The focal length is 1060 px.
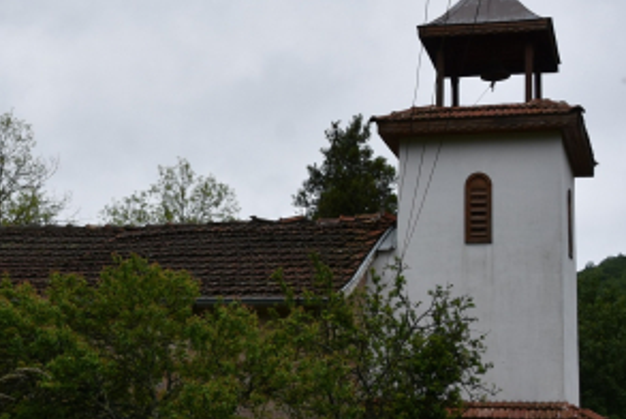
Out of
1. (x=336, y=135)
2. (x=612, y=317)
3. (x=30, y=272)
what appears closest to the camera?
(x=30, y=272)

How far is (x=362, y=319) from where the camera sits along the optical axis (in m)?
9.39

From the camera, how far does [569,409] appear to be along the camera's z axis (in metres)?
11.9

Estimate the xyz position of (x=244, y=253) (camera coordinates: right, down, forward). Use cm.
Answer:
(-86, 55, 1332)

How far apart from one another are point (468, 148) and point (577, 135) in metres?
1.35

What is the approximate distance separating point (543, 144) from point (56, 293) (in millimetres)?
6947

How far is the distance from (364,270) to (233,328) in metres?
3.97

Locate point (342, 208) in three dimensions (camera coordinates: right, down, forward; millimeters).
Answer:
(744, -36, 27280)

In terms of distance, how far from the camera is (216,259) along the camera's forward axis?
13178mm

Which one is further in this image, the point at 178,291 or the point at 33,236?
the point at 33,236

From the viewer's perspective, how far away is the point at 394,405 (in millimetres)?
8792

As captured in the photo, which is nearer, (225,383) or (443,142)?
(225,383)

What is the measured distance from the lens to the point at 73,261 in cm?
1351

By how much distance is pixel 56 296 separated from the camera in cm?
945

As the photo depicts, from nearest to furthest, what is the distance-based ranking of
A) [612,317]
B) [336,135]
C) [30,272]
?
[30,272] → [612,317] → [336,135]

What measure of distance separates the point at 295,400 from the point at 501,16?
7906 mm

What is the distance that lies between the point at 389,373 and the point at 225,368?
53.9 inches

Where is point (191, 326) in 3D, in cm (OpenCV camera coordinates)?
(-103, 98, 898)

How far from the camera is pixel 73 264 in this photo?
1342 centimetres

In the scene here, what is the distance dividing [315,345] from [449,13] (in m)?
7.61

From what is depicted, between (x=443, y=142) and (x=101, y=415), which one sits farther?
(x=443, y=142)

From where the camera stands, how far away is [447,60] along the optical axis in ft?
51.0

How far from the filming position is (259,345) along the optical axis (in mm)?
9022
